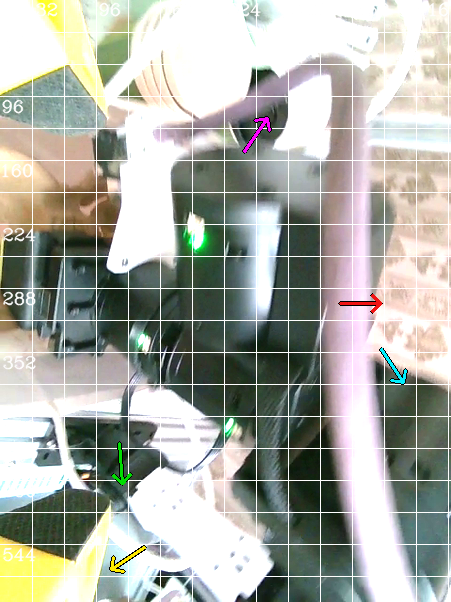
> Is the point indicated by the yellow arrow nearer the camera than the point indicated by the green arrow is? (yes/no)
No.
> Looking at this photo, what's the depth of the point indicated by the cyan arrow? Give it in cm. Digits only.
14.3
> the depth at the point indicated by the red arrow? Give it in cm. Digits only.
70.4
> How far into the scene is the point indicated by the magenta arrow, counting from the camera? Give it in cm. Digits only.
40.9
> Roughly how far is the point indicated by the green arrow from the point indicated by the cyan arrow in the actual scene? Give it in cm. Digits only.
42.0
